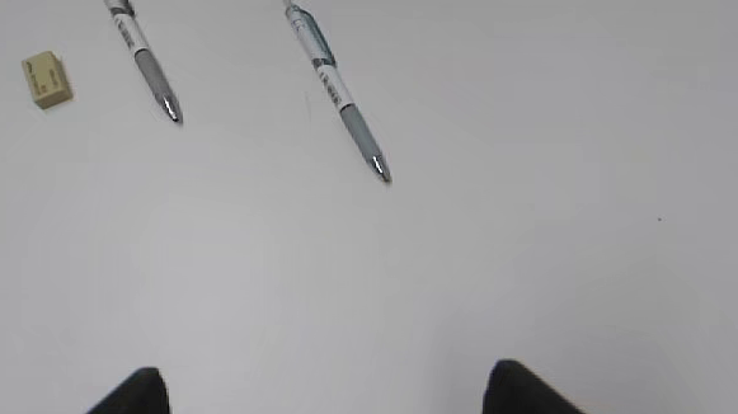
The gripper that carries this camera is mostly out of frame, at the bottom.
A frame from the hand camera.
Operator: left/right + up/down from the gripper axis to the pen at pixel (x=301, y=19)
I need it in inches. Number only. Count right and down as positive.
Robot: (-0.4, -2.3)
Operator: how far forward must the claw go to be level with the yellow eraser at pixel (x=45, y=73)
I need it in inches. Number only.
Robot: 13.0
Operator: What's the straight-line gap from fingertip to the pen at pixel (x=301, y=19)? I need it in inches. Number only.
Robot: 13.8
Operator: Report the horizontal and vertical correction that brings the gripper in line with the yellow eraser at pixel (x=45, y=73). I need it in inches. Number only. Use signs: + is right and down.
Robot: (-6.9, -1.1)
